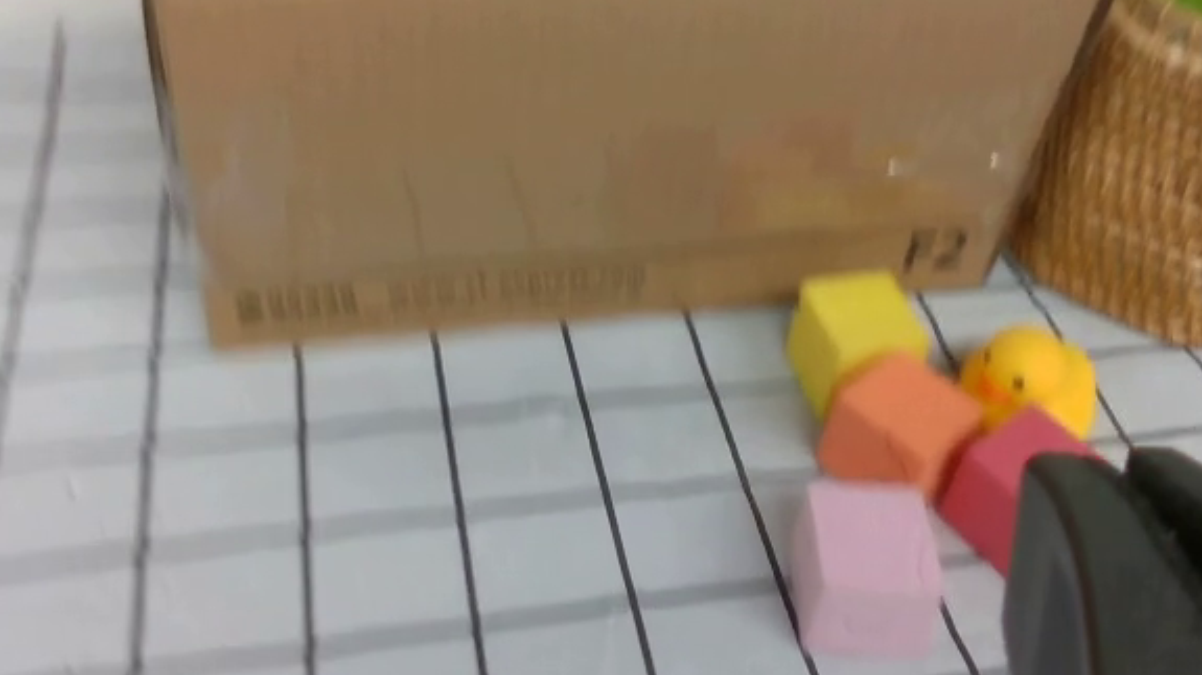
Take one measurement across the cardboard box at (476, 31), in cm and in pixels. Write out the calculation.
Actual span ≈ 30.3 cm
Edge pixels: (149, 29), (1083, 36)
Span in pixels = √((1083 − 149)² + (36 − 29)²) = 934 px
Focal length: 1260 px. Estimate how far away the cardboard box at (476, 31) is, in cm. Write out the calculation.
Distance from the camera = focal length × actual span ÷ span in pixels = 1260 × 30.3 ÷ 934 = 40.9 cm
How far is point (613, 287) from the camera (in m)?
0.482
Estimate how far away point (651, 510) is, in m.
0.430
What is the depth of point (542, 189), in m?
0.436
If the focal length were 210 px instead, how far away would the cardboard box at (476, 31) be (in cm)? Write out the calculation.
Distance from the camera = focal length × actual span ÷ span in pixels = 210 × 30.3 ÷ 934 = 6.8 cm
